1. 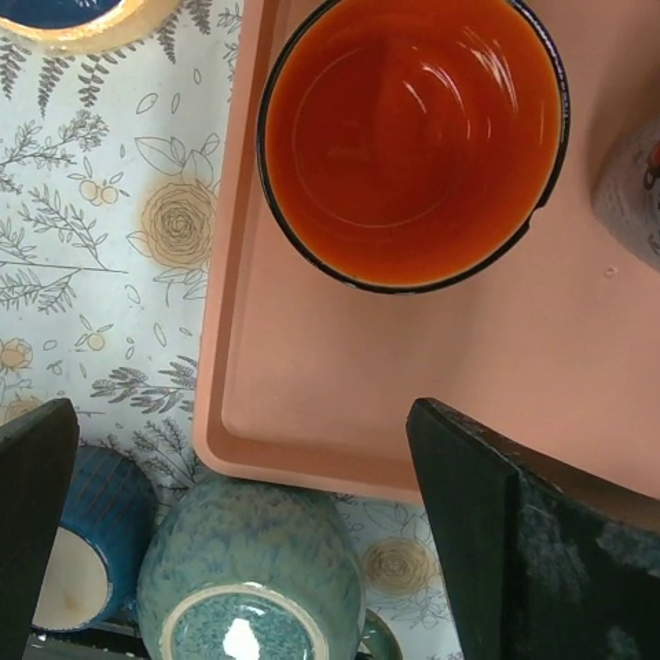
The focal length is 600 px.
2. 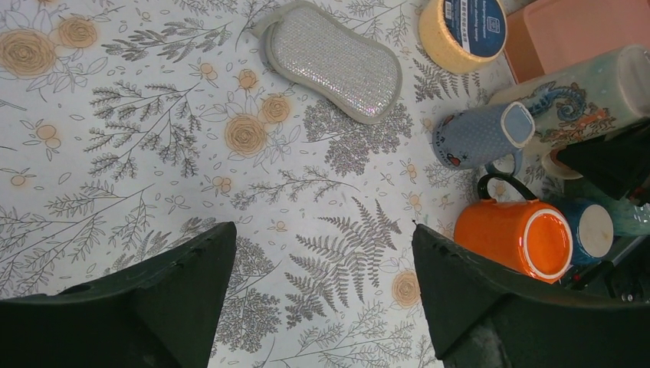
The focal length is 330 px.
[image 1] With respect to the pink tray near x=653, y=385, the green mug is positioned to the left in the frame.
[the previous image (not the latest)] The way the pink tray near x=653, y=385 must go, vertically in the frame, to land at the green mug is down.
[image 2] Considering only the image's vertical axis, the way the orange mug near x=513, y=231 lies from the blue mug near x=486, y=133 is down.
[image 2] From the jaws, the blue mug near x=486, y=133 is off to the right as seen in the photo.
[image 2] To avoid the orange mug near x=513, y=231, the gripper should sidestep left.
